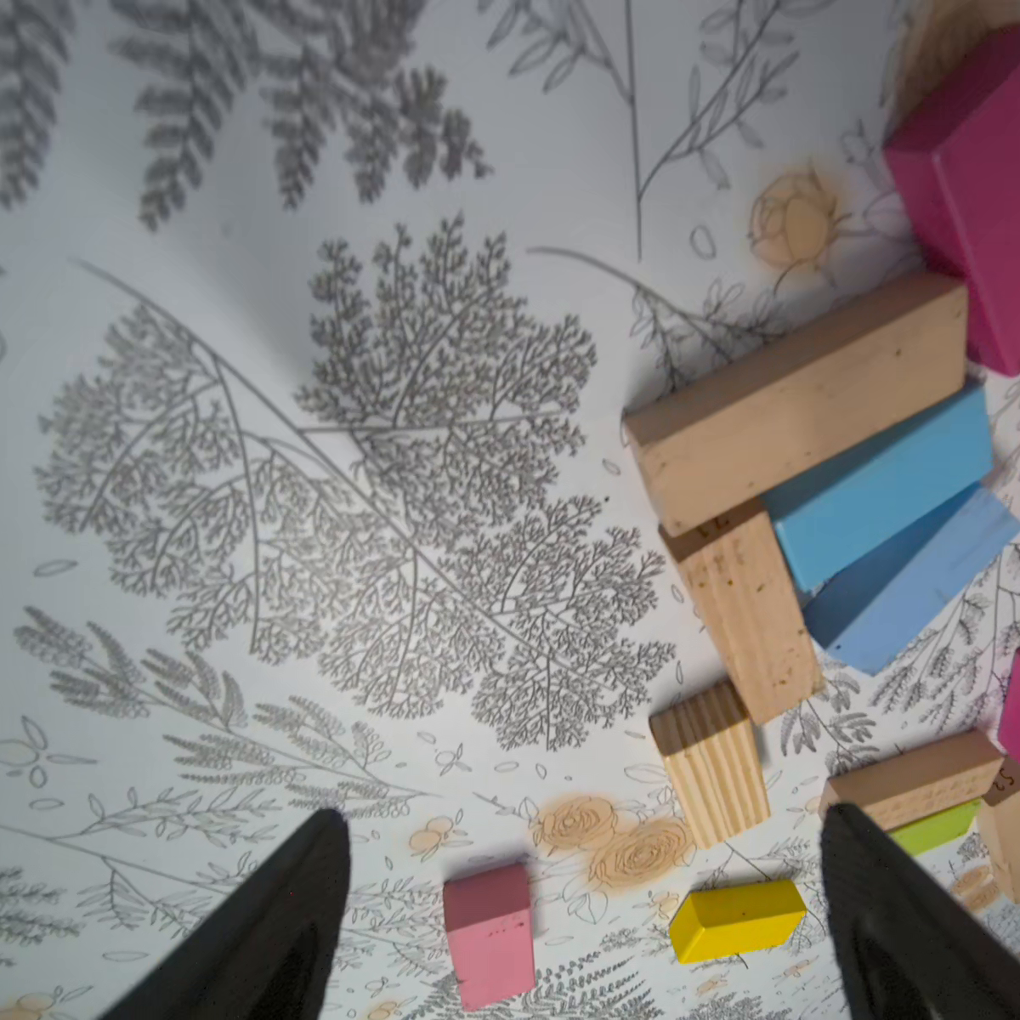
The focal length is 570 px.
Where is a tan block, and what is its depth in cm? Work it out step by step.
Pixel: (731, 561)
Endpoints: (707, 630), (793, 588)
Size in the image = sqrt((793 - 707)**2 + (630 - 588)**2) = 96 px
Real size ~ 2.5 cm
Distance = focal length * real size / size in the image = 570 * 2.5 / 96 = 14.8 cm
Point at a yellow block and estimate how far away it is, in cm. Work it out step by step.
Pixel: (742, 919)
Endpoints: (670, 932), (804, 905)
Size in the image = sqrt((804 - 670)**2 + (932 - 905)**2) = 137 px
Real size ~ 6.2 cm
Distance = focal length * real size / size in the image = 570 * 6.2 / 137 = 25.8 cm
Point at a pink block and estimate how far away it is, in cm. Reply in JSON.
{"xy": [991, 150], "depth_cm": 10.5}
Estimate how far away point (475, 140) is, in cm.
9.6
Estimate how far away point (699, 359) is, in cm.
12.7
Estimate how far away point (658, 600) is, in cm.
16.0
